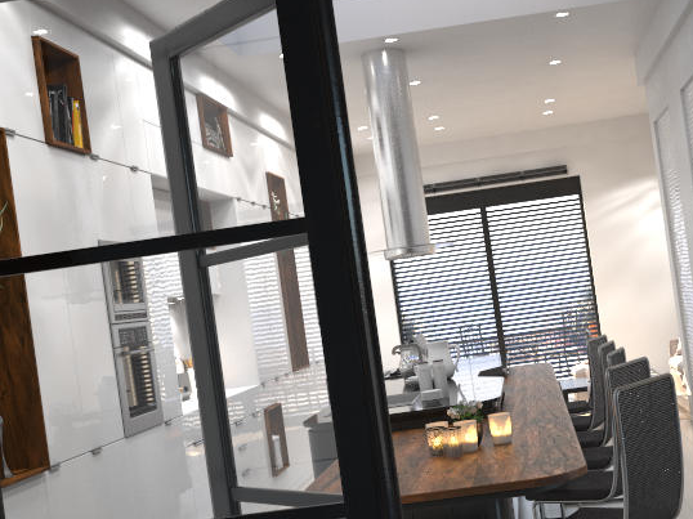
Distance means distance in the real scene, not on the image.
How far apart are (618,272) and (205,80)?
12677mm

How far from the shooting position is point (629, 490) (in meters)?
4.17

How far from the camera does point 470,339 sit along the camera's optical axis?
14696 mm

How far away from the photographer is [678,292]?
9.90 meters

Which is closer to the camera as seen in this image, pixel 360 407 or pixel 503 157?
pixel 360 407

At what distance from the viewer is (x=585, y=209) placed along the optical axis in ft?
46.9

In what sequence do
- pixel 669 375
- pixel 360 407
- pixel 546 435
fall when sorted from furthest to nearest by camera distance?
1. pixel 546 435
2. pixel 669 375
3. pixel 360 407

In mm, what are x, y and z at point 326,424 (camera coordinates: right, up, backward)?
(-35, -295, -2051)

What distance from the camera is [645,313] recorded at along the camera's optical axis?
46.4 ft

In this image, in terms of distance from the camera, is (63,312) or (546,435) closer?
(63,312)

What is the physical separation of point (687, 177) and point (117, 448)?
7.09 metres

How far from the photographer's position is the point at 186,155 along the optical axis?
210cm

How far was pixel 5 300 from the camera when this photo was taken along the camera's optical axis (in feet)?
7.04

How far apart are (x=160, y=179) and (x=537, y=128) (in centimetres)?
1257

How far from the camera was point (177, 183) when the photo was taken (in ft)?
6.89

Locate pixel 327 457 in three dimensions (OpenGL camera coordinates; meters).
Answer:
(-0.03, -0.35, -2.05)

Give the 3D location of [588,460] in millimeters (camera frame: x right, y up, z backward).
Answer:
(1289, -1076, -5996)

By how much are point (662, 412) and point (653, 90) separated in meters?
5.83

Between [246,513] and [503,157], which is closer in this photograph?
[246,513]

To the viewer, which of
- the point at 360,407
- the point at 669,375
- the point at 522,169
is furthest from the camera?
the point at 522,169

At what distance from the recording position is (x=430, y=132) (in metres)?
13.4

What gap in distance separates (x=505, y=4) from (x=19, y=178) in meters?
6.47

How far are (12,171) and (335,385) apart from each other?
2.31 ft
